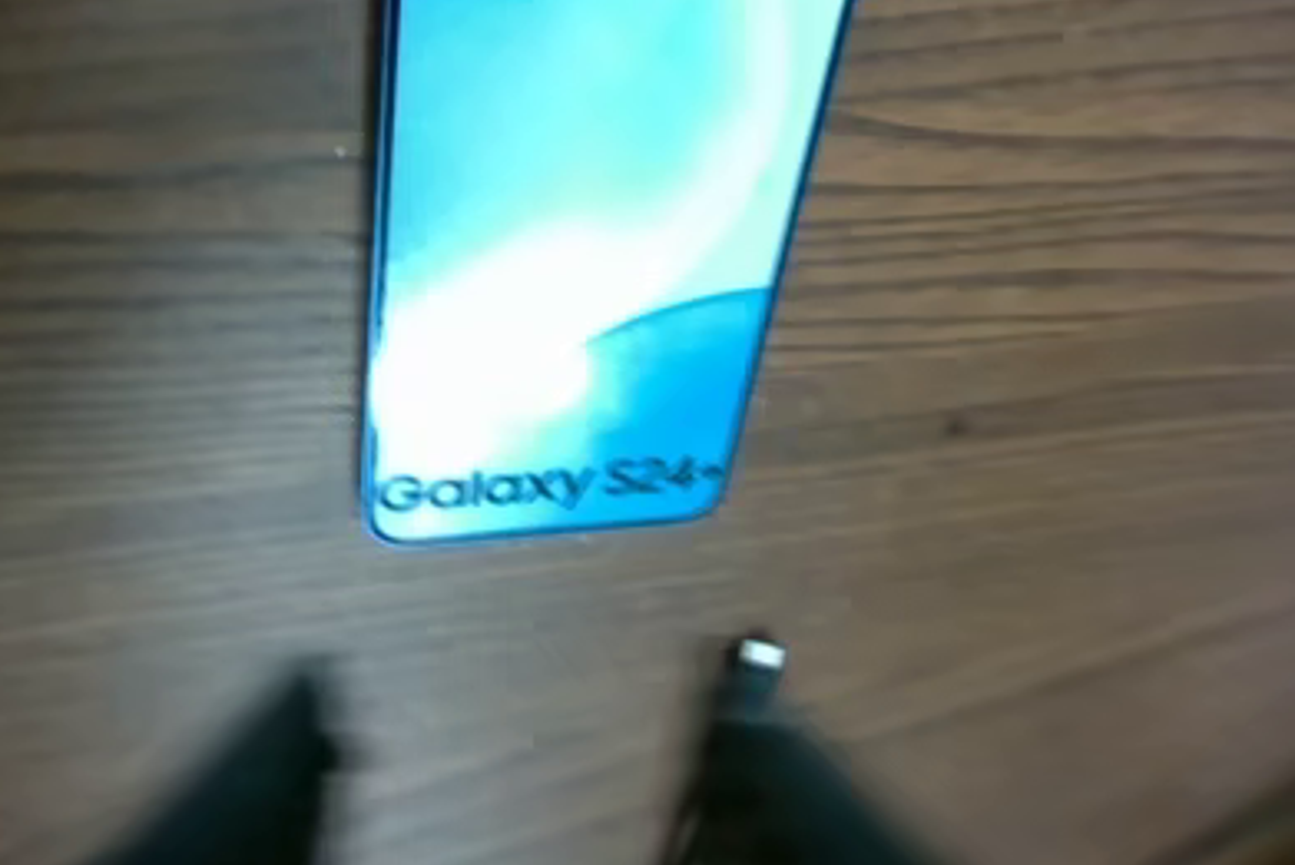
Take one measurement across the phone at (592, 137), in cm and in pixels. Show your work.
Actual span ~ 7.4 cm
Opposite edges: (383, 129), (810, 147)
Apparent span = sqrt((810 - 383)**2 + (147 - 129)**2) = 427 px
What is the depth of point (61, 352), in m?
0.181
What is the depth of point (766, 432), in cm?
23.2
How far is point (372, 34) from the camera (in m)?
0.165
